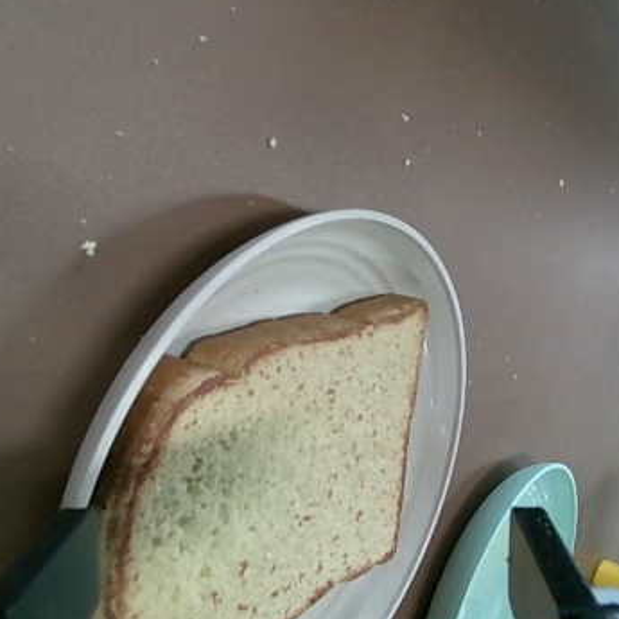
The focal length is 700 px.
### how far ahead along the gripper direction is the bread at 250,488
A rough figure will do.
roughly 2 inches

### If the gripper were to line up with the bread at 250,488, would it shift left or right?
left

